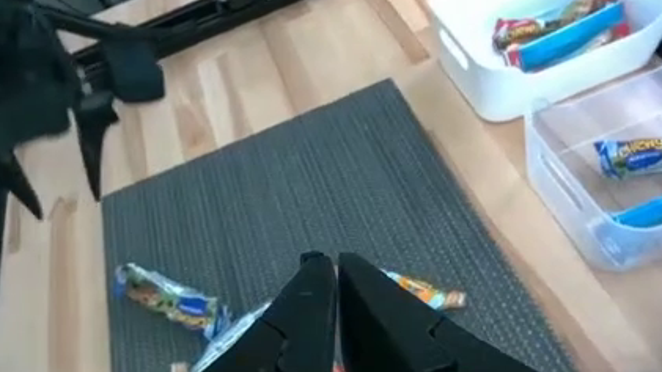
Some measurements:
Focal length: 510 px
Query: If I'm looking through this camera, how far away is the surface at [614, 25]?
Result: 51.9 cm
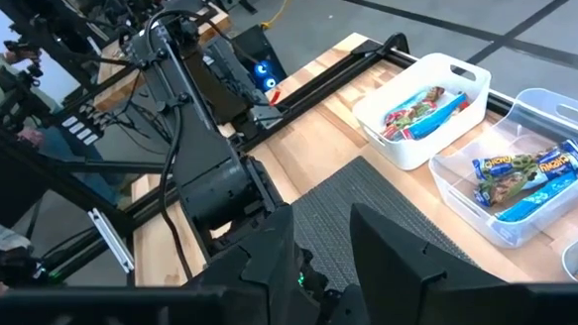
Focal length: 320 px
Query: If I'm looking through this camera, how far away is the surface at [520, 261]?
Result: 37.8 cm
